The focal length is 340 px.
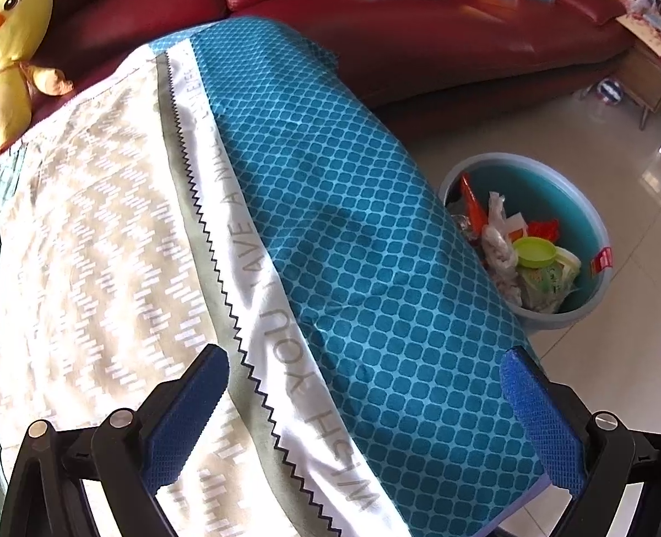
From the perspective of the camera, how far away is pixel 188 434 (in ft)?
0.264

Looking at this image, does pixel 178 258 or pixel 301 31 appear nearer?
pixel 178 258

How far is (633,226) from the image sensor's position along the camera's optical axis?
2.711ft

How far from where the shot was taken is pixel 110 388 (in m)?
0.203

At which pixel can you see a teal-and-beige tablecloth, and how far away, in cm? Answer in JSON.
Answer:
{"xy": [316, 228], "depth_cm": 25.3}

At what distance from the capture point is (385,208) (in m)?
0.263

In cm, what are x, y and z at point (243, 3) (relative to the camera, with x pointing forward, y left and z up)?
(77.0, 28.6, 79.5)

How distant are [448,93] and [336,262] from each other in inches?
27.62

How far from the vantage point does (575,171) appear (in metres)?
0.951

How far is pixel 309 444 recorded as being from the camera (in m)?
0.178

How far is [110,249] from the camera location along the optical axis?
0.264m

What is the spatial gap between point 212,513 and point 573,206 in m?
0.505

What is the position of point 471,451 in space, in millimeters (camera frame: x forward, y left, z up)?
(173, -84, -114)

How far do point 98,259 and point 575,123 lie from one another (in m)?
1.635

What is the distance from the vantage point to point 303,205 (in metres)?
0.274

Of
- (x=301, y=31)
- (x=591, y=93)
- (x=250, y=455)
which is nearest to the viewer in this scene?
(x=250, y=455)

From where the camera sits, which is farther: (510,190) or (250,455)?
(510,190)

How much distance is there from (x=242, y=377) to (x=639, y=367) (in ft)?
3.286
